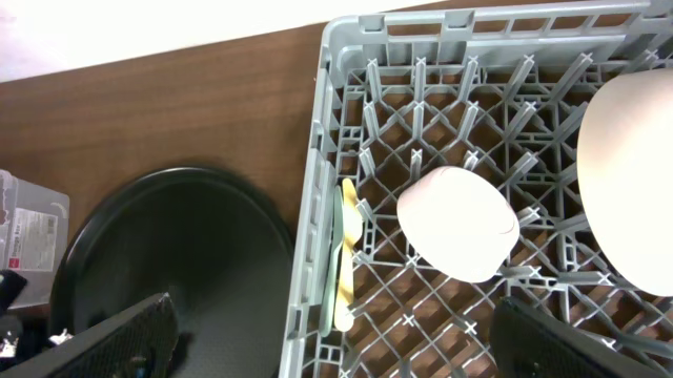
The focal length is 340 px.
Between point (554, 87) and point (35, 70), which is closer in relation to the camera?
point (554, 87)

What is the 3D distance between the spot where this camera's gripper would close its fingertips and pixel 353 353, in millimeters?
321

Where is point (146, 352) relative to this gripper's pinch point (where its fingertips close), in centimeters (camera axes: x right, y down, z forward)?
(-4.4, 0.4, -1.4)

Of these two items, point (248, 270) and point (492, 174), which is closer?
point (492, 174)

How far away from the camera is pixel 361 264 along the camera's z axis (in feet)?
1.311

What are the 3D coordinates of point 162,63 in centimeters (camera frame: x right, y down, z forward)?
(-29.0, -21.1, 57.4)

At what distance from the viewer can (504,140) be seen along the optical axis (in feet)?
1.289

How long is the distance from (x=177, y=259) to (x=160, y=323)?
0.422 m

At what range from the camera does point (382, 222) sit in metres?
0.409

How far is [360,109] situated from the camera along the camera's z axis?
17.73 inches

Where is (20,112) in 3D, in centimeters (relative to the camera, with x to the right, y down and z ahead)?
(-56.4, -13.6, 61.0)

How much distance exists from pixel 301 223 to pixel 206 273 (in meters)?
0.199

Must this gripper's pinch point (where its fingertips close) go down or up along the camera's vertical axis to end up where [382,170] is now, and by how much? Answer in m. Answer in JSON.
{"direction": "up", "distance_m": 0.057}

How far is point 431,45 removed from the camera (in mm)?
399

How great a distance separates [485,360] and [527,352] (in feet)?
1.075

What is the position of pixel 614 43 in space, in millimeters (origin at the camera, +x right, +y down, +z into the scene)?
(302, -155, 363)

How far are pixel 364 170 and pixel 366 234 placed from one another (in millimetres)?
76

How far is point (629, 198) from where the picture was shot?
256 millimetres

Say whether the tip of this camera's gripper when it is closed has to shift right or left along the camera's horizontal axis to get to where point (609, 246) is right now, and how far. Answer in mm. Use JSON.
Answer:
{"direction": "right", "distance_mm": 218}

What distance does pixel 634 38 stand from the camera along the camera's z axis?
358 millimetres

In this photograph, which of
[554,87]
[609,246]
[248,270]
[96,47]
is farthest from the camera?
[96,47]

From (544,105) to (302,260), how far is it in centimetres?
33.1

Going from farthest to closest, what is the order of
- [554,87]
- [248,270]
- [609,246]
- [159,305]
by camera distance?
1. [248,270]
2. [554,87]
3. [609,246]
4. [159,305]

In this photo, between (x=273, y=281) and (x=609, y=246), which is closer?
(x=609, y=246)

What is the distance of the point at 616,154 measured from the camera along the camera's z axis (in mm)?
261

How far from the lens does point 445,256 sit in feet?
0.993

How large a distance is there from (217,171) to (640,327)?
0.503m
